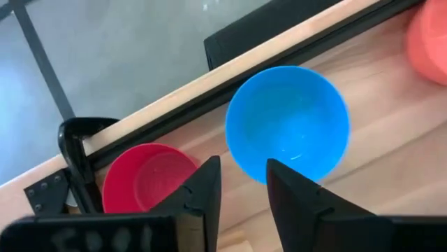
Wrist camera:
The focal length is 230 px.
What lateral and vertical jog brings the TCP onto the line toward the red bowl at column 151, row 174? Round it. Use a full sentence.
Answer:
To center the red bowl at column 151, row 174 on the tool axis, the gripper moves 10 cm left and 10 cm down.
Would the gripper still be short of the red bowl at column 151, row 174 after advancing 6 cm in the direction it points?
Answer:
yes
